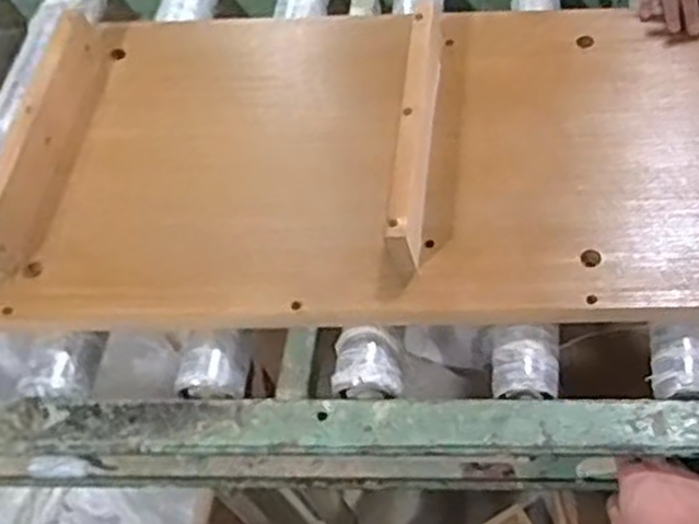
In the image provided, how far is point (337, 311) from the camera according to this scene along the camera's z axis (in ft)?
2.575

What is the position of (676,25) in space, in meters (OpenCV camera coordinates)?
(0.360, -0.265, 0.867)

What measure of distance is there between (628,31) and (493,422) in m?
0.477

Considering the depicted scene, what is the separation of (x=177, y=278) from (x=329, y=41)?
31.9 centimetres

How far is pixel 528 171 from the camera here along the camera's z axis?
0.818m

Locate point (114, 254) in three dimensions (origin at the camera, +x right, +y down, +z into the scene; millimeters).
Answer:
(-216, -7, 883)

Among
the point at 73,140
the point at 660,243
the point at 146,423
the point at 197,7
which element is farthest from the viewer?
the point at 197,7

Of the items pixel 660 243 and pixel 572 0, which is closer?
pixel 660 243

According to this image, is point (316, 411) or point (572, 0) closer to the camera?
point (316, 411)

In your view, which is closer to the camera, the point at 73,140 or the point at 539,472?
the point at 539,472

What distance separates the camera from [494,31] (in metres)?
0.935

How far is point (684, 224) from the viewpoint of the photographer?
29.12 inches

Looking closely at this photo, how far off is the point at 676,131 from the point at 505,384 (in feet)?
1.063

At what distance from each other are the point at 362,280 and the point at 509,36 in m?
0.349

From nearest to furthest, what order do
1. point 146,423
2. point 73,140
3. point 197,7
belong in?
point 146,423
point 73,140
point 197,7

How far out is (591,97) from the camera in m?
0.853

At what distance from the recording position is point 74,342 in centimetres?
87.8

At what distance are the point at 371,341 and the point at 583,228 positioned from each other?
0.229 m

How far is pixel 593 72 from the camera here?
87.1 cm

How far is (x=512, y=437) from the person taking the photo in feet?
2.315

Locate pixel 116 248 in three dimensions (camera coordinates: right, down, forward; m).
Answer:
(-0.214, -0.012, 0.885)

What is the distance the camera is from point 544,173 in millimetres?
814

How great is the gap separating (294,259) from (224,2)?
51.1 cm
